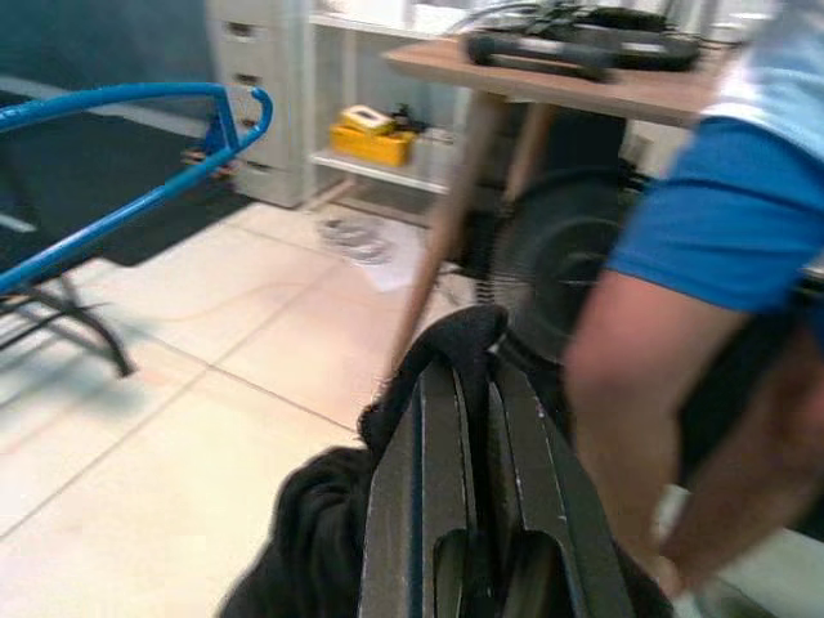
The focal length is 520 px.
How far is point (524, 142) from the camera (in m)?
1.193
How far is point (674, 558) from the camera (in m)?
0.748
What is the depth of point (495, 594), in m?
0.069
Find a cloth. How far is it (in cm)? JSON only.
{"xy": [725, 232], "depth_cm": 44.8}
